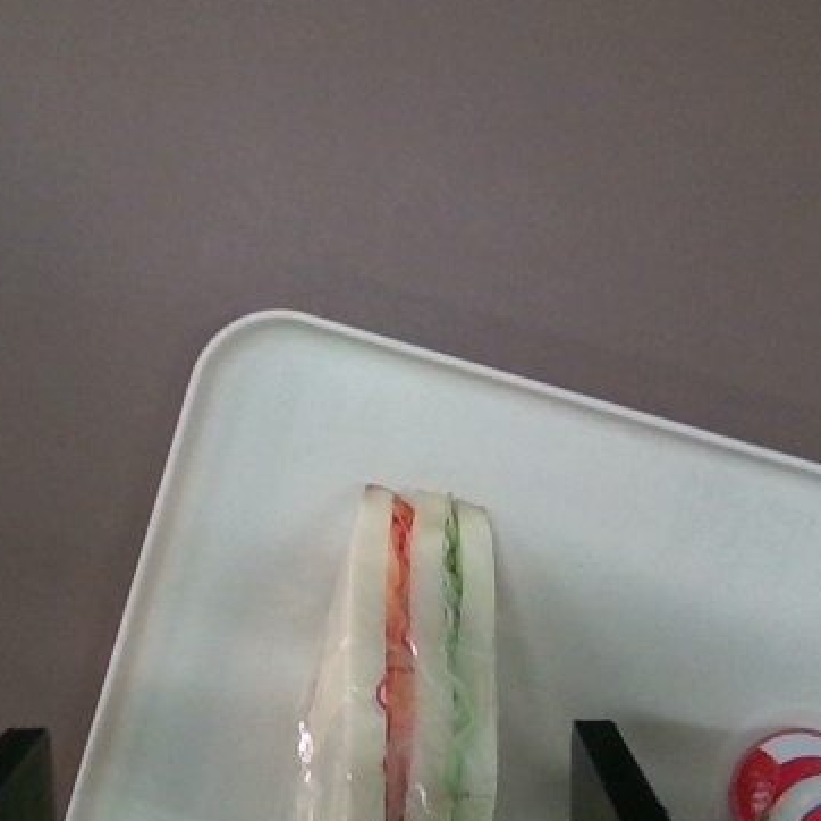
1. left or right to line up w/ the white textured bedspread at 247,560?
I can't see the white textured bedspread here.
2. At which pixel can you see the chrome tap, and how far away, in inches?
I don't see a chrome tap.
3. Point to the sandwich, then give the depth in inches.
413,731, 9.8 in
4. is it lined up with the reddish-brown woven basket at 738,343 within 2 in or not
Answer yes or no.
The camera can't see the reddish-brown woven basket from here.
5. is there a beige tray here
Answer yes or no.
Yes.
